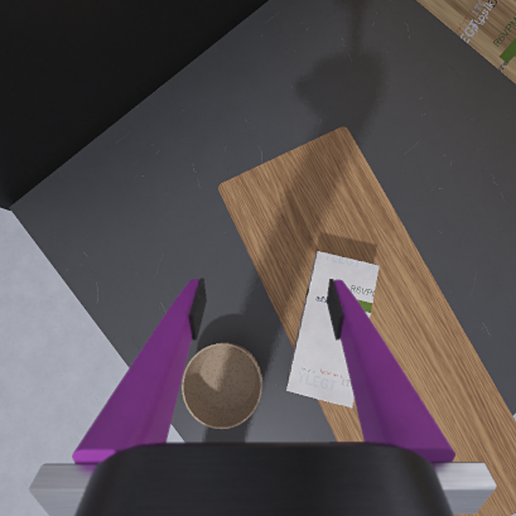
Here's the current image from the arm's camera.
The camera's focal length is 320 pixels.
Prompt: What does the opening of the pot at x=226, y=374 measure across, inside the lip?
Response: 106 millimetres

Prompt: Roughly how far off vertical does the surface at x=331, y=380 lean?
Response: 90 degrees

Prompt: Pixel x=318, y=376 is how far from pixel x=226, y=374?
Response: 139 millimetres

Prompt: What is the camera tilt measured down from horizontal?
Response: 81 degrees

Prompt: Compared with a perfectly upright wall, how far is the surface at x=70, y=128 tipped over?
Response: 0 degrees

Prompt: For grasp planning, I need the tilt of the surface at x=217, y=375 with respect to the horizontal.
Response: 0 degrees

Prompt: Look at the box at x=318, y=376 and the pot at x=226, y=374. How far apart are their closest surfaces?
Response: 33 millimetres

